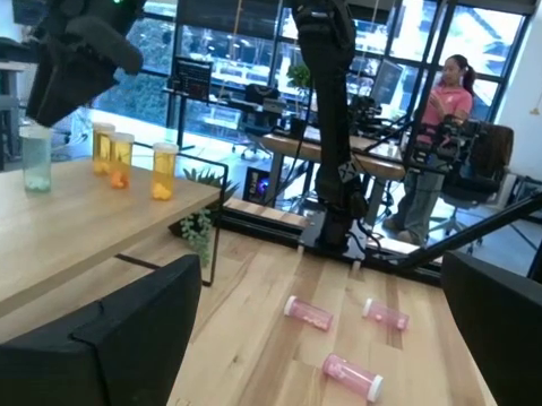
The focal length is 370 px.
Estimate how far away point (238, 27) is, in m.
4.216
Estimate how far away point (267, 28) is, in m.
4.170
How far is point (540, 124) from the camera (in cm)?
384.6
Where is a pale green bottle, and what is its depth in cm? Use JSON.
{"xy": [36, 161], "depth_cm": 35.4}
